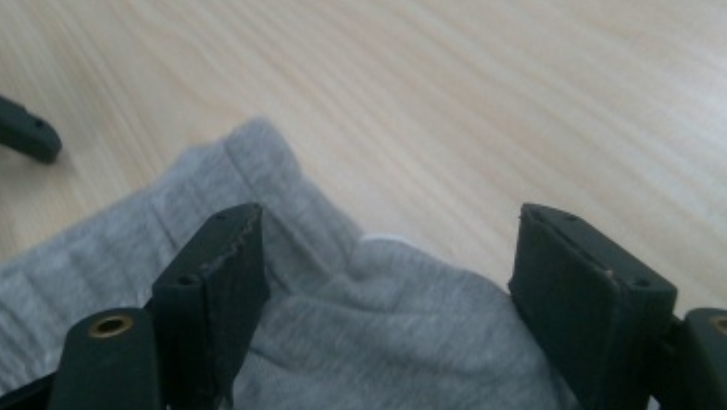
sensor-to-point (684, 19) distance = 203 mm.
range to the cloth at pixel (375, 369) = 123 mm.
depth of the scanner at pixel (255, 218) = No scanner in this image.
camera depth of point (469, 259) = 159 mm.
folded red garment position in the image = No folded red garment visible.
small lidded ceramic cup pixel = Can't see any small lidded ceramic cup.
